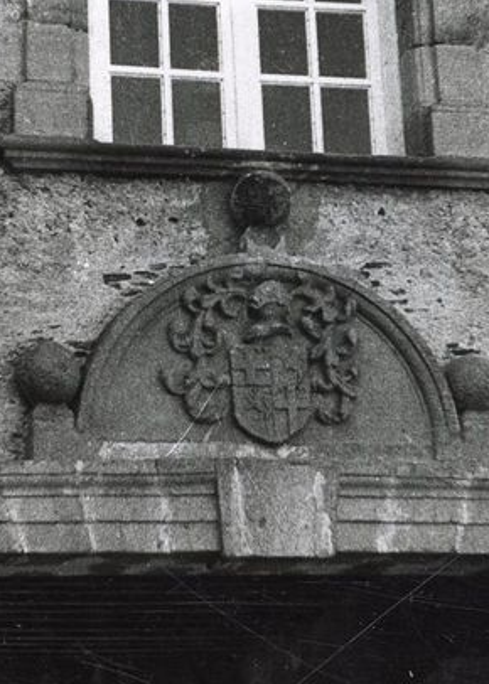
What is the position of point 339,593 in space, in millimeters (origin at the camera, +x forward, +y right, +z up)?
(7937, 359, -950)

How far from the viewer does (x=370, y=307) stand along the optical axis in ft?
22.1

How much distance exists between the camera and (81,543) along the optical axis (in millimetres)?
6273

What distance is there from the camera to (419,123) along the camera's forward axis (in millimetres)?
7076

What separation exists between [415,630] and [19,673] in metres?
2.82

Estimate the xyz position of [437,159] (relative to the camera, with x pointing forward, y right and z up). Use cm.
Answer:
(691, 64, 60)

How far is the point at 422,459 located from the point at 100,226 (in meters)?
1.26

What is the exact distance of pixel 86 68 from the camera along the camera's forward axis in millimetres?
6918

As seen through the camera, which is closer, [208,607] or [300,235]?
[300,235]

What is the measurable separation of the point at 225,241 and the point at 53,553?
1193mm

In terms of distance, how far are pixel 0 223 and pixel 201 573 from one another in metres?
1.28

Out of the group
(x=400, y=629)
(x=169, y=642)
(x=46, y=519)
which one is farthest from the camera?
(x=169, y=642)

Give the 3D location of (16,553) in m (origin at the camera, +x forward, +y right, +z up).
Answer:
(6.24, -0.68, -0.63)

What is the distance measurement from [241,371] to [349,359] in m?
0.36

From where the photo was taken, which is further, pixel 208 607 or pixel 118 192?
pixel 208 607

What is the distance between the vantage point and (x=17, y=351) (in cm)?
650

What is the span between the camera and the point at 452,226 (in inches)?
274

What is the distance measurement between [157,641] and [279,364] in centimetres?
301

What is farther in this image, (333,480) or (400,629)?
(400,629)

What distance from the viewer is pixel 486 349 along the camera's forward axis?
270 inches

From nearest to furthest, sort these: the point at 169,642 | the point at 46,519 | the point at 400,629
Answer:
the point at 46,519
the point at 400,629
the point at 169,642

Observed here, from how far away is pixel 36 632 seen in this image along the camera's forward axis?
29.2 feet

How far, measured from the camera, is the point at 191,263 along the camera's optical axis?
264 inches
